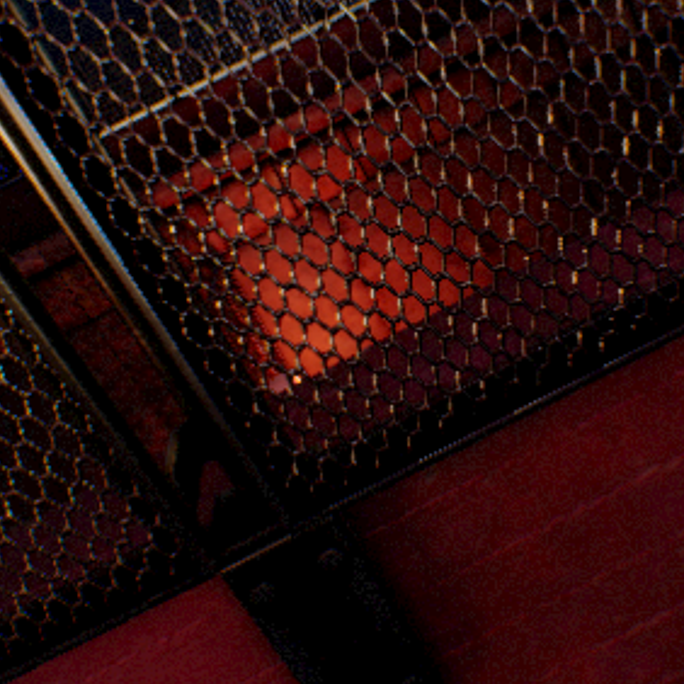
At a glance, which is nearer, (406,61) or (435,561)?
(435,561)

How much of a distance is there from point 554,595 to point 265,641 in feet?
2.04

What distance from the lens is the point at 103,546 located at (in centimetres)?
178

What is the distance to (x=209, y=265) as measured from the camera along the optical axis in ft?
40.4

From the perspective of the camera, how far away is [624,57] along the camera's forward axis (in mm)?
11526

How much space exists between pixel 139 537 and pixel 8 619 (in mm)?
371

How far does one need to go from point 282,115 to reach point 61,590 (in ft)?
35.9

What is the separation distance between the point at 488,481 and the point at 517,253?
38.1 ft

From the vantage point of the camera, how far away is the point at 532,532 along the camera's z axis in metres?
1.65

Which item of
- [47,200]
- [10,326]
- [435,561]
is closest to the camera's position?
[10,326]

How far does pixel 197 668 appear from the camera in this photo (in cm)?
170

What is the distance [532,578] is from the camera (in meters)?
1.70

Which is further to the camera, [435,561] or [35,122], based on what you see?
[435,561]

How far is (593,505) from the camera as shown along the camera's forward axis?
5.38ft

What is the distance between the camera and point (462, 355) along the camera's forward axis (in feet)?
5.60

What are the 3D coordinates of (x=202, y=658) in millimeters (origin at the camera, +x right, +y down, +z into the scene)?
(-274, 629, 1689)

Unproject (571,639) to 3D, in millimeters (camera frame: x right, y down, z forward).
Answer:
(521, 652, 1784)

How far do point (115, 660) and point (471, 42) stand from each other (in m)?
10.9

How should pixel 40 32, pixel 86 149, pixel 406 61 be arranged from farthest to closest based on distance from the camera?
1. pixel 406 61
2. pixel 86 149
3. pixel 40 32

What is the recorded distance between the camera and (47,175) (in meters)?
1.23

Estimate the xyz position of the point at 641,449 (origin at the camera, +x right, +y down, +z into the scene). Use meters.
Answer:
(0.63, 0.21, 1.59)

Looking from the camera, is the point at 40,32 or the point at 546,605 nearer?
the point at 40,32

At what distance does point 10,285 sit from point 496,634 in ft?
4.09
